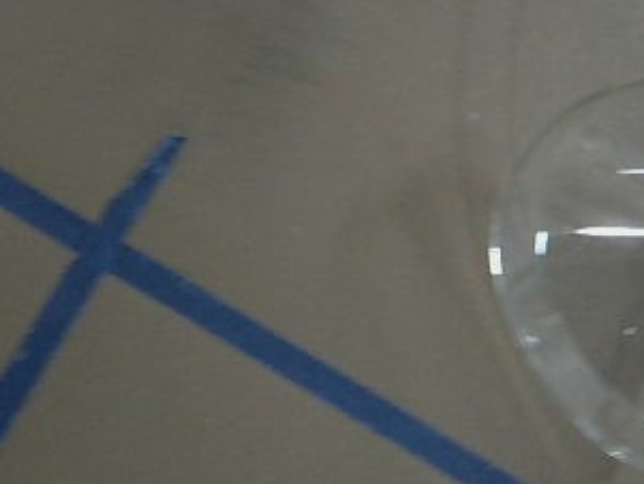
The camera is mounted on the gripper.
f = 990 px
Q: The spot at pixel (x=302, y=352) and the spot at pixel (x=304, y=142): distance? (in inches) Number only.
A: 2.5
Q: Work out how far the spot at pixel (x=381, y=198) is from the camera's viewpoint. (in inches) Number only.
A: 12.0
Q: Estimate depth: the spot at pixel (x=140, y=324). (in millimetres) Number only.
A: 290
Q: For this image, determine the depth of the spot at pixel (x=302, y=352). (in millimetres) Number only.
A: 300
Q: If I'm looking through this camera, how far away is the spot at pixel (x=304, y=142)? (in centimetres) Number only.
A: 29.8
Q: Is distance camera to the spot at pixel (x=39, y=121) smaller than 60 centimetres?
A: yes
